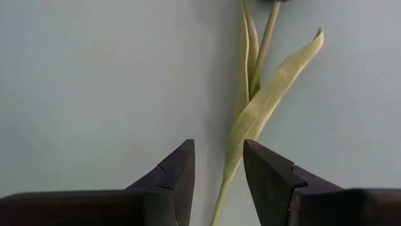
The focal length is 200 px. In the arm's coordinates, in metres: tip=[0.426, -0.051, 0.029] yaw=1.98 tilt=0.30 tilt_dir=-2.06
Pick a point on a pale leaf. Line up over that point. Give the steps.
Pale leaf: pixel (260, 110)
Spot straight below the gripper: (228, 136)
Gap right in the picture ≈ 0.020 m
Gap up in the picture ≈ 0.019 m
Picture right, in the arm's axes = (cos(yaw), sin(yaw)) = (cos(1.98), sin(1.98)) = (-0.398, 0.917)
Picture up, in the arm's axes = (-sin(yaw), cos(yaw)) = (-0.917, -0.398)
Move = gap right × picture right + gap up × picture up = 0.020 × (-0.398, 0.917) + 0.019 × (-0.917, -0.398) = (-0.025, 0.011) m
Target = tip + move = (0.426, -0.051) + (-0.025, 0.011) = (0.401, -0.040) m
Distance to move = √((-0.025)² + 0.011²) = 0.027 m
Lined up before moving (within 0.02 m)? 0.027 ≥ 0.02, so no
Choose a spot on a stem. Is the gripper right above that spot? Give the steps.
Stem: pixel (221, 195)
Spot straight below the gripper: (228, 136)
Gap right in the picture ≈ -0.005 m
Gap up in the picture ≈ -0.046 m
Picture right, in the arm's axes = (cos(yaw), sin(yaw)) = (cos(1.98), sin(1.98)) = (-0.398, 0.917)
Picture up, in the arm's axes = (-sin(yaw), cos(yaw)) = (-0.917, -0.398)
Move = gap right × picture right + gap up × picture up = -0.005 × (-0.398, 0.917) + (-0.046) × (-0.917, -0.398) = (0.044, 0.014) m
Target = tip + move = (0.426, -0.051) + (0.044, 0.014) = (0.470, -0.037) m
Distance to move = √(0.044² + 0.014²) = 0.046 m
Lined up (within 0.02 m)? 0.046 ≥ 0.02, so no
